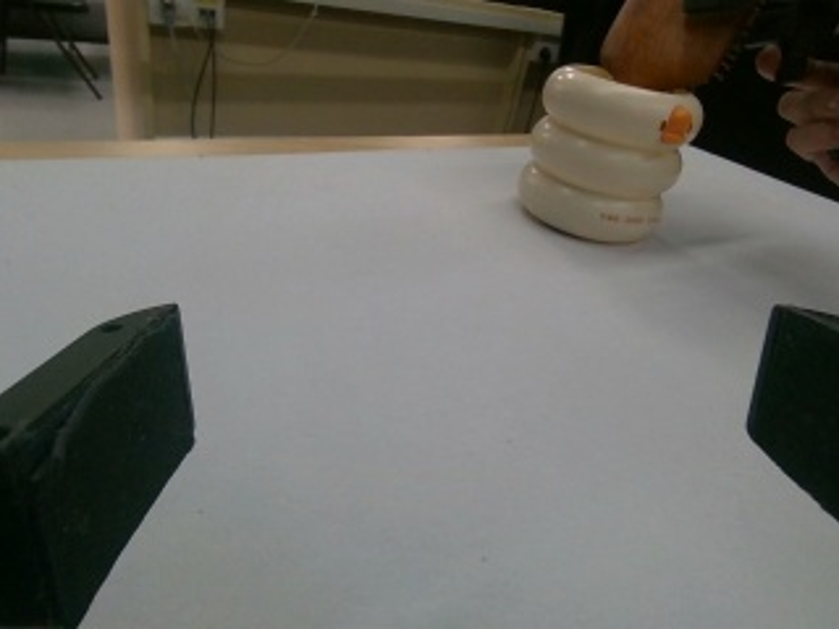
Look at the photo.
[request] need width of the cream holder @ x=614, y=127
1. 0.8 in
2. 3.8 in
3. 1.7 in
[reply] 2
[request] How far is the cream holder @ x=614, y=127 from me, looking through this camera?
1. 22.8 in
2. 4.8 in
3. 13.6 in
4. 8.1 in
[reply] 3
